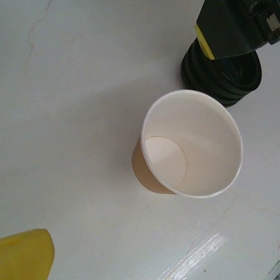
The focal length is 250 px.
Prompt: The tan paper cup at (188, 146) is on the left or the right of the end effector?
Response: Right for the tan paper cup at (188, 146).

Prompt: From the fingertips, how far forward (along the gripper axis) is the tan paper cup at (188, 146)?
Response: Close to 179 mm.

